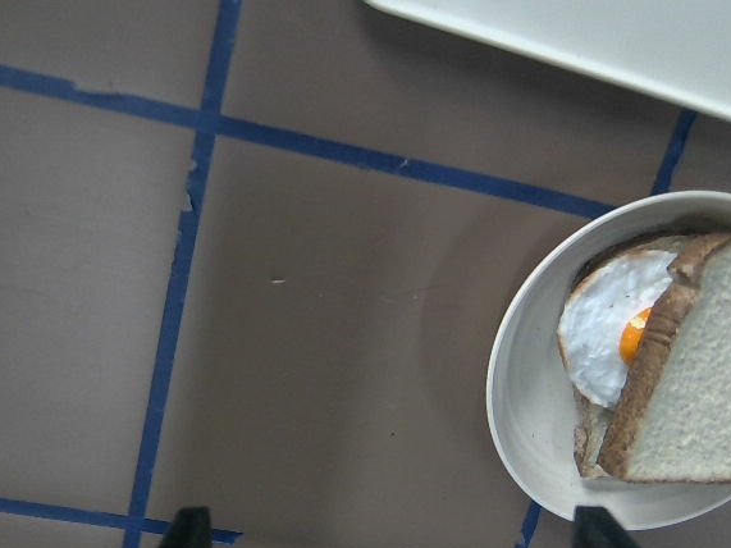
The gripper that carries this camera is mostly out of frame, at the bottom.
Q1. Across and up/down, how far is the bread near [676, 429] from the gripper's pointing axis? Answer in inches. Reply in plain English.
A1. In the end effector's frame, pointing the fingers straight at the bread near [676, 429] calls for a shift of 6.5 inches to the right and 0.9 inches down.

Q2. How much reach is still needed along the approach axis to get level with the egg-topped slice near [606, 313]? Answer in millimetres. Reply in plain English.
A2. Counting only the direction the gripper points, the egg-topped slice near [606, 313] is ahead of the jaw tips by 153 millimetres.

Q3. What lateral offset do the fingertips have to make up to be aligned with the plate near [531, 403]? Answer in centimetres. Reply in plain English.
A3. In the left-right direction, the plate near [531, 403] is displaced from the claw by 9.9 centimetres to the right.

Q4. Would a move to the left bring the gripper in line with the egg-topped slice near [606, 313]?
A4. No

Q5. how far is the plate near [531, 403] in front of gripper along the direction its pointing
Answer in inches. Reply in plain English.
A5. Looking down the gripper's axis, the fingertips are behind the plate near [531, 403] by 7.2 inches.

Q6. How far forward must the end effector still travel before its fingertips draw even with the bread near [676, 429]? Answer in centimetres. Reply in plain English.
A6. For the fingertips to be even with the bread near [676, 429], the arm must advance 14.9 centimetres.

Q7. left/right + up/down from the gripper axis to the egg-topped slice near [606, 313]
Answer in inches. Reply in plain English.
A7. The in-plane displacement from the gripper axis to the egg-topped slice near [606, 313] amounts to 5.0 inches to the right and 1.6 inches up.

